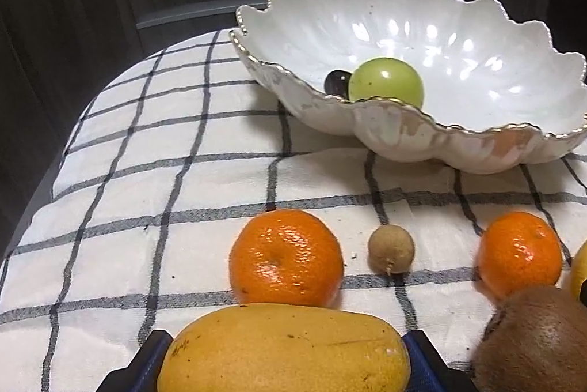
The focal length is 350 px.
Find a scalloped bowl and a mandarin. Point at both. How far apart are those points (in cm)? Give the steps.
Scalloped bowl: at (491, 137), depth: about 13.9 cm
Mandarin: at (285, 256), depth: about 13.3 cm
Offset in the image plane: about 10.9 cm
Depth offset = 13.9 - 13.3 = 0.6 cm
Distance = sqrt(offset in the image plane^2 + depth offset^2) = sqrt(10.9^2 + 0.6^2) = 10.9 cm
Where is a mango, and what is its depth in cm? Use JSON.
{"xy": [282, 379], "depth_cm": 8.4}
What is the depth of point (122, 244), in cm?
18.6
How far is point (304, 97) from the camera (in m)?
0.170
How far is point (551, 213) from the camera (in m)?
0.184
